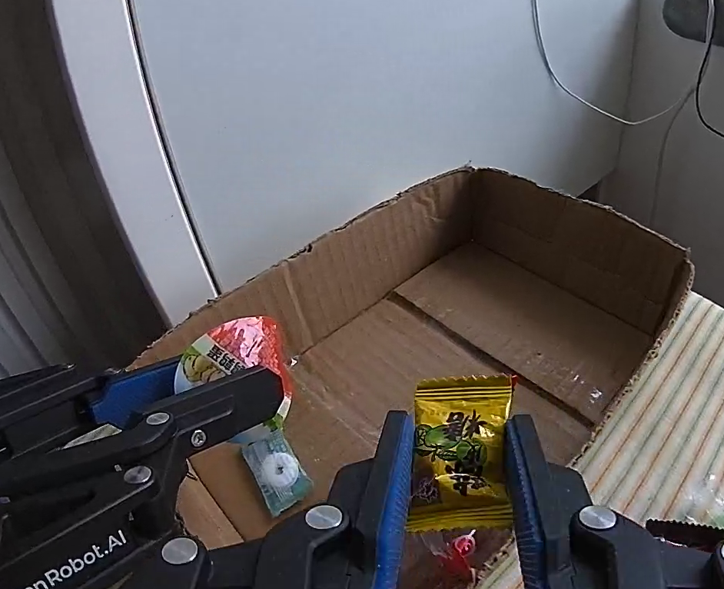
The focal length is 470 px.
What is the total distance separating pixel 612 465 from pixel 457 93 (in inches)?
12.17

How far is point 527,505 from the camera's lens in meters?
0.078

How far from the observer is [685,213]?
1.833ft

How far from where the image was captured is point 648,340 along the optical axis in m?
0.237

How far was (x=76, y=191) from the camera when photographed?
31.9 centimetres

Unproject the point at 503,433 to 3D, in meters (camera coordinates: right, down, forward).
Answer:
(0.035, 0.035, 0.113)

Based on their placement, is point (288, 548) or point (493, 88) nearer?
point (288, 548)

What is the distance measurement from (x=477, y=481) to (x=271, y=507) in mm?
125

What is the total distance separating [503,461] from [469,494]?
0.012 m

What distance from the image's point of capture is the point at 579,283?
27.2cm

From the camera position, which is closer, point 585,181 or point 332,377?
point 332,377

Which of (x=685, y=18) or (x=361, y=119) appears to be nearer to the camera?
(x=361, y=119)

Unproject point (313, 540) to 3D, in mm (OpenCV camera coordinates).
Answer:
(-10, 42, 74)

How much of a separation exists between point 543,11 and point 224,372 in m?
0.433

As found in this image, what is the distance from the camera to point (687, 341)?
0.234 meters

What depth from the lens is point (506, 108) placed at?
1.361 feet

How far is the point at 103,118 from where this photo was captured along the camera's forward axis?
20.2 centimetres
